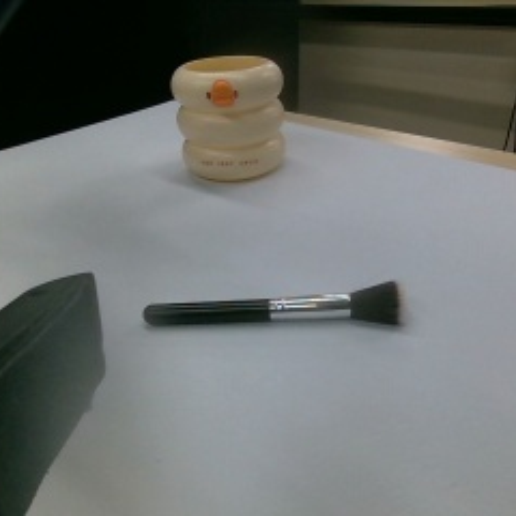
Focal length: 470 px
**2 in: is the cup wider than that? Write 1 for yes and 0 for no.**
1

**Of the thin handle and the cup, which is a longer way from the camera?**
cup

